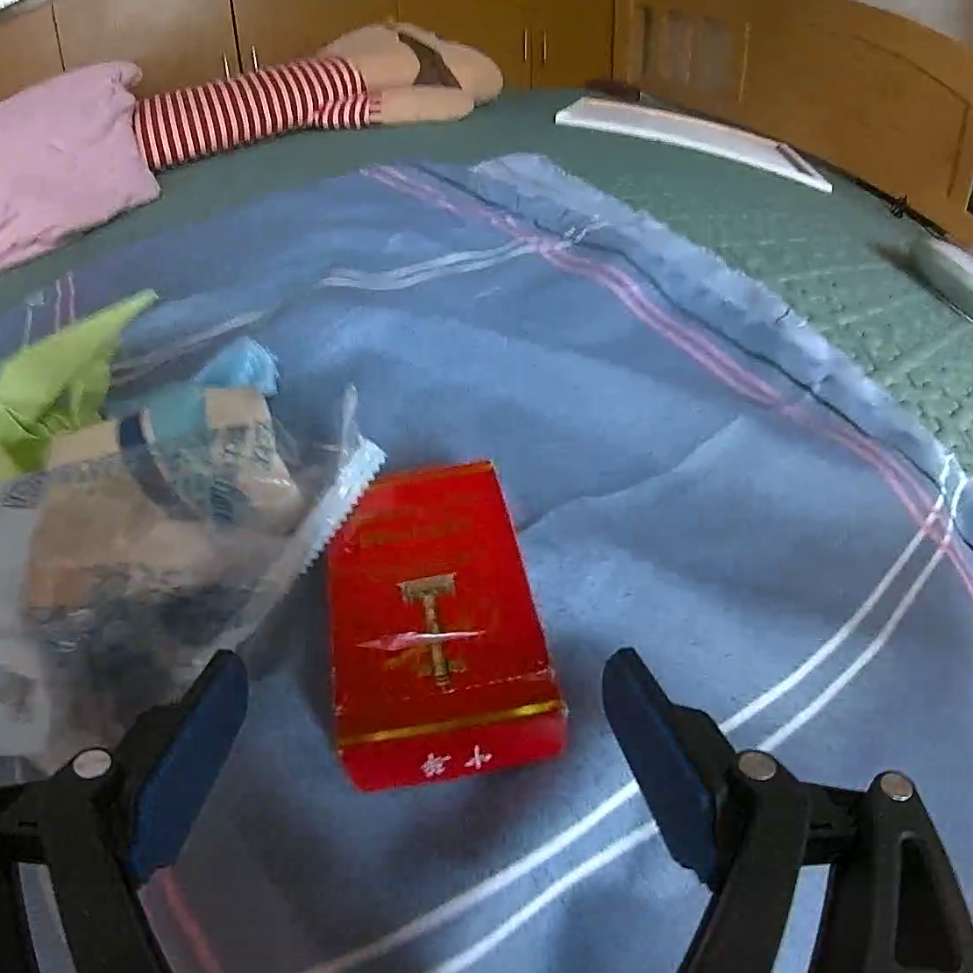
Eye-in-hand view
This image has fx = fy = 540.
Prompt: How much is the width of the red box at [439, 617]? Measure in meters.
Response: That'd be about 0.055 m.

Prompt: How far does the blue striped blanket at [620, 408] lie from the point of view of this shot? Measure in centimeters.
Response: That's 22.1 cm.

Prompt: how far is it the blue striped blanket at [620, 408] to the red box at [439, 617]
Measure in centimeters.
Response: approx 13.7 cm

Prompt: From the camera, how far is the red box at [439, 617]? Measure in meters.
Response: Estimated at 0.139 m.

